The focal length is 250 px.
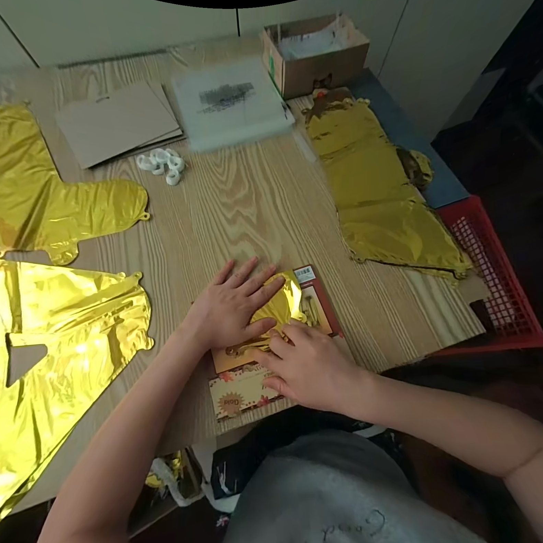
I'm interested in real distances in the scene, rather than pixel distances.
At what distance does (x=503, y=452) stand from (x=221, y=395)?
1.014 feet

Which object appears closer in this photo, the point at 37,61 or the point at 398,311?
the point at 398,311

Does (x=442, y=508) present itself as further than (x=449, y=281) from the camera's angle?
Yes

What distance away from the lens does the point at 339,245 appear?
0.412 meters

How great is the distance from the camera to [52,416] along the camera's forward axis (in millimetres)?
311

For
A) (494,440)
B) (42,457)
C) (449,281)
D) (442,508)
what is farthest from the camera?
(442,508)

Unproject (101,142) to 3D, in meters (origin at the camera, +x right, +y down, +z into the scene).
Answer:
(-0.339, -0.256, 0.496)

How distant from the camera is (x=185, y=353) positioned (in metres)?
0.296

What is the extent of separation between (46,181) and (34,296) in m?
0.231

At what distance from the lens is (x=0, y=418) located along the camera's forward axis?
12.13 inches

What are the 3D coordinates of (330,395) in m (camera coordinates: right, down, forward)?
(0.066, 0.139, 0.278)

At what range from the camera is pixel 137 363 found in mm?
337

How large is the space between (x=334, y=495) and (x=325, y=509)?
0.019 m

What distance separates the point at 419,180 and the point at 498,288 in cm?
49.9

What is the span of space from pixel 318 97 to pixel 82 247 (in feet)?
1.809

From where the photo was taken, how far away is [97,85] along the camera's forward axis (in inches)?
21.99

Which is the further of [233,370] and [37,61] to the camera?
[37,61]

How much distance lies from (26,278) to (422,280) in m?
0.614

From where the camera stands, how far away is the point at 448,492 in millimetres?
595

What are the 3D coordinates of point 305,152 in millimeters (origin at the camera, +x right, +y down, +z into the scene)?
(65, -230, 488)

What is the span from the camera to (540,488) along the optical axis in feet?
0.776

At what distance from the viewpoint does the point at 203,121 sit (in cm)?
50.9

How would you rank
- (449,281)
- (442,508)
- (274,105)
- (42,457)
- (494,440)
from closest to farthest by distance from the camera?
(494,440), (42,457), (449,281), (274,105), (442,508)
